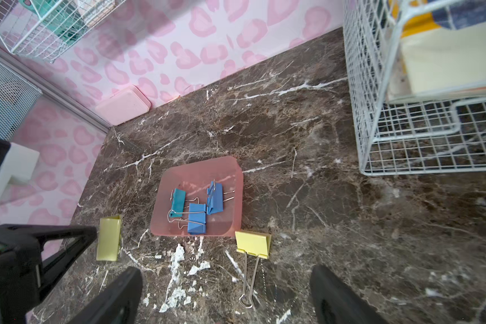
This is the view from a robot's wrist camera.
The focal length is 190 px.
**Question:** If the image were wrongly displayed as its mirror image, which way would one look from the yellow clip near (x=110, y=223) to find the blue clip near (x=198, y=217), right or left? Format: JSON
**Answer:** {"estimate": "left"}

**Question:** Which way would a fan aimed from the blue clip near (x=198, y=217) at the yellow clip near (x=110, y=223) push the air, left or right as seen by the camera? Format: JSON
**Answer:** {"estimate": "left"}

